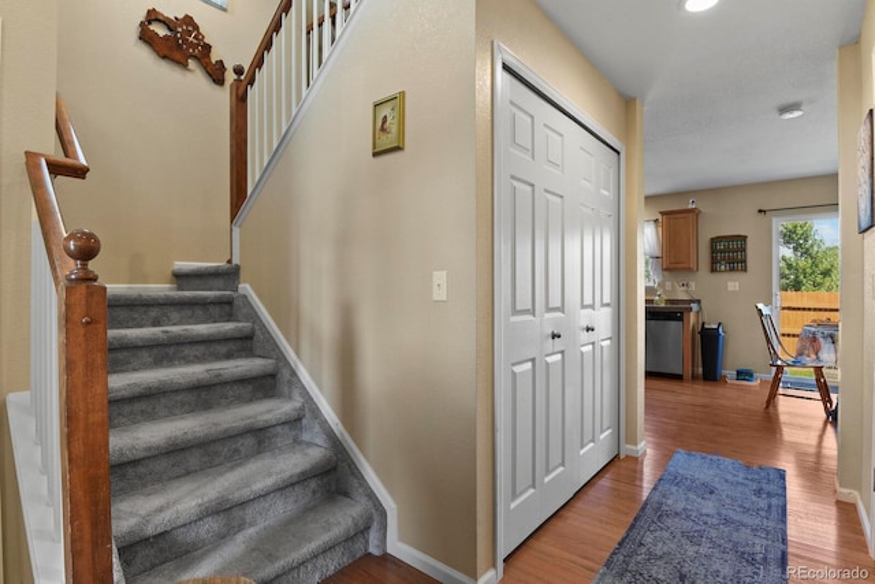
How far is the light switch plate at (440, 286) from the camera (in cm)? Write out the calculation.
Opposite edges: (439, 270), (440, 301)
True span ~ 12.4 cm
Span in pixels = sqrt((440 - 439)**2 + (301 - 270)**2) = 31 px
Focal length ~ 460 px
Depth = focal length * true span / span in pixels = 460 * 12.4 / 31 = 184.0 cm
